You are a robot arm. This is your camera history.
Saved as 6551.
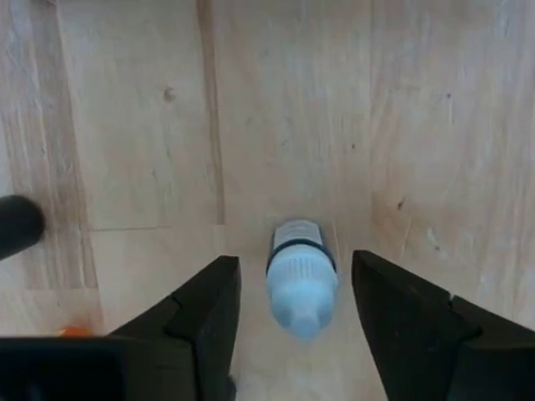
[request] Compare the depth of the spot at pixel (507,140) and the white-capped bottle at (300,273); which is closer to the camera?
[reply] the white-capped bottle at (300,273)
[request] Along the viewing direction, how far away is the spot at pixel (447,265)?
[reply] approximately 11.6 cm
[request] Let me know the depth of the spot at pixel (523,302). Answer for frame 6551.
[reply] approximately 11.7 cm
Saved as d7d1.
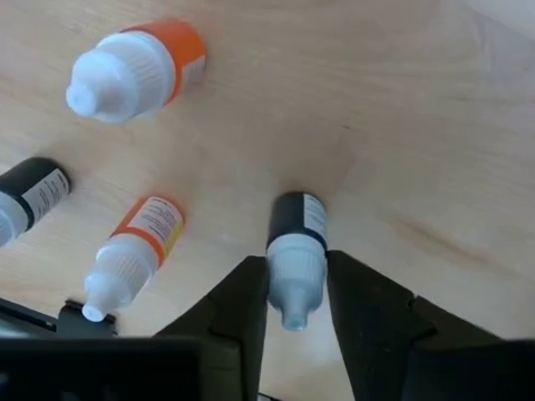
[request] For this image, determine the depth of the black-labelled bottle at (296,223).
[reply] approximately 10.6 cm
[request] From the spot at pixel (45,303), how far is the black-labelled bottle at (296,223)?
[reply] approximately 13.8 cm
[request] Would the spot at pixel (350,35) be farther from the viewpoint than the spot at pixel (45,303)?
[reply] nope
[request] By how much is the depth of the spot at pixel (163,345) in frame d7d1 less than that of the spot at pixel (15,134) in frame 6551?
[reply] 8.0 cm
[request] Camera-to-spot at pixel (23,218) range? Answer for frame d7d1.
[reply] approximately 10.8 cm
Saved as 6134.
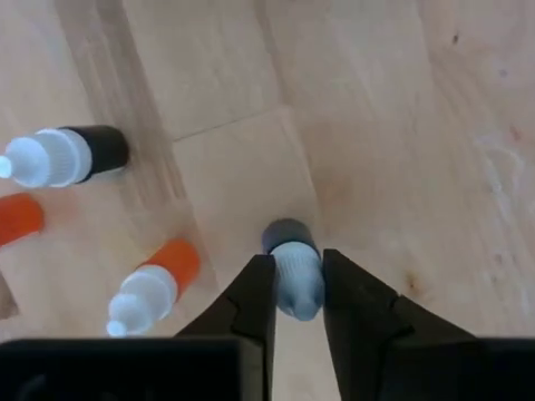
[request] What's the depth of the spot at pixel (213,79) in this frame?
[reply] approximately 12.5 cm
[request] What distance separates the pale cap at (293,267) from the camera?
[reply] approximately 10.0 cm
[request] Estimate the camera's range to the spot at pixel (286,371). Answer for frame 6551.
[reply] approximately 12.6 cm
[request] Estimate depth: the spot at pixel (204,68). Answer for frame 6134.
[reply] approximately 12.5 cm
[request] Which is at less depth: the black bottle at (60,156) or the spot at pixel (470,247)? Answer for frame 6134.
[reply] the black bottle at (60,156)
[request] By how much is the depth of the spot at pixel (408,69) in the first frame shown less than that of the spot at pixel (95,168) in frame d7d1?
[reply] 2.1 cm
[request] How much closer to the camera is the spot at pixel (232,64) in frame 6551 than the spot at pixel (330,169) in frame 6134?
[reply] 2.0 cm
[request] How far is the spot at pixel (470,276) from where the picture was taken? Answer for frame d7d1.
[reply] approximately 13.1 cm
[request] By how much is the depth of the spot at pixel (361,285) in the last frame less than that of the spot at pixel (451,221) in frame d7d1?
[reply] 3.9 cm
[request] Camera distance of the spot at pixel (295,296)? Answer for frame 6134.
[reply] approximately 9.5 cm
